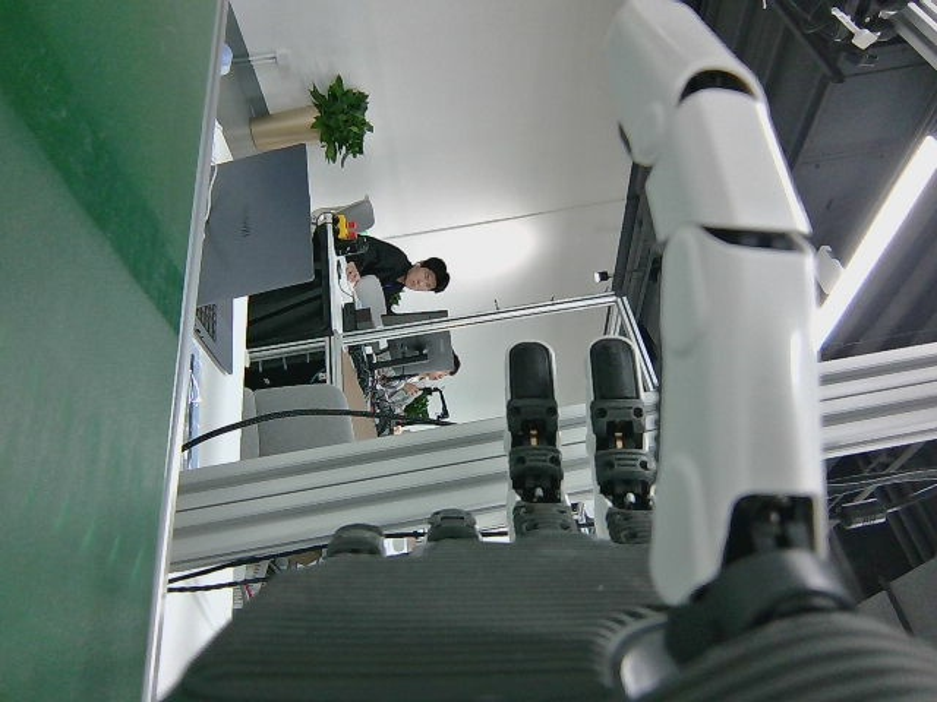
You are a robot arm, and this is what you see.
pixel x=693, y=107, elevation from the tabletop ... 16.3 cm.
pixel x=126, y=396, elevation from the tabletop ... 0.0 cm.
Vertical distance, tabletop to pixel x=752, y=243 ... 16.3 cm.
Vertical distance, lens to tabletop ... 12.3 cm.
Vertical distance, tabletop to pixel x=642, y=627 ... 14.3 cm.
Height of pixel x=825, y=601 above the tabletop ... 15.9 cm.
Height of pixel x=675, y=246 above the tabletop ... 15.5 cm.
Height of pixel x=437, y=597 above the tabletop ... 12.0 cm.
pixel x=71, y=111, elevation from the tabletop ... 0.0 cm.
